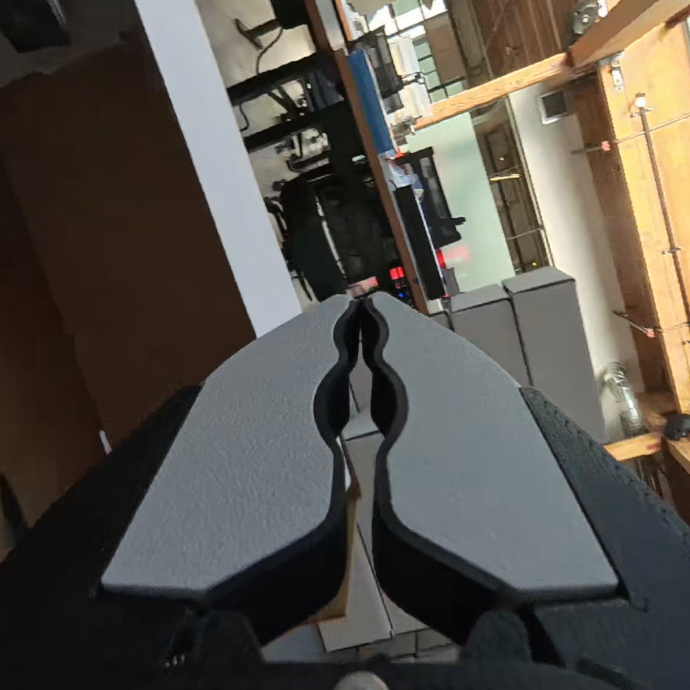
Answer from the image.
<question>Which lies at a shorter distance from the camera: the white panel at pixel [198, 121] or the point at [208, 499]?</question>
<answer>point at [208, 499]</answer>
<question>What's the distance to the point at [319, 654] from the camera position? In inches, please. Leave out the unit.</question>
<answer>16.0</answer>
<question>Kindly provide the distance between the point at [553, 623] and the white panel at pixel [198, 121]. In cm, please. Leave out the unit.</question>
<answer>17.7</answer>
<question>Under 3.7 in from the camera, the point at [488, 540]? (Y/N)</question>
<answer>Y</answer>
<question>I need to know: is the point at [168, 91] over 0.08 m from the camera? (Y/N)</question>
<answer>Y</answer>
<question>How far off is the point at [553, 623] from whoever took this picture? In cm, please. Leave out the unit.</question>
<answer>6.1</answer>
